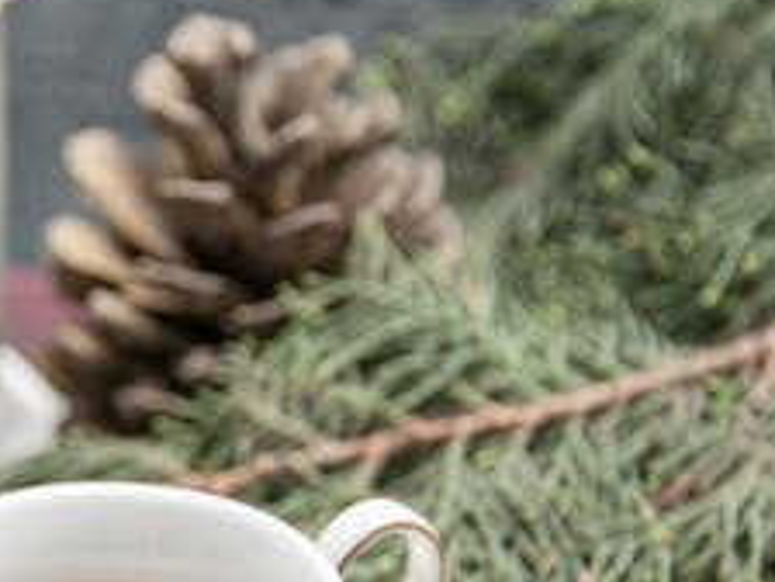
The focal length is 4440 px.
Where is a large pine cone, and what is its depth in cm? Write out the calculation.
Location: (223, 209)
Opposite edges: (50, 375), (354, 67)
Span in pixels = √((354 - 50)² + (375 - 67)²) = 433 px
True span ≈ 10.2 cm
Depth = focal length · true span / span in pixels = 4440 · 10.2 / 433 = 104.6 cm
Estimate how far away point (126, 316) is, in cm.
103.9
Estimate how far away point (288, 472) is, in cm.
97.9
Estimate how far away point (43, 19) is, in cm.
132.2
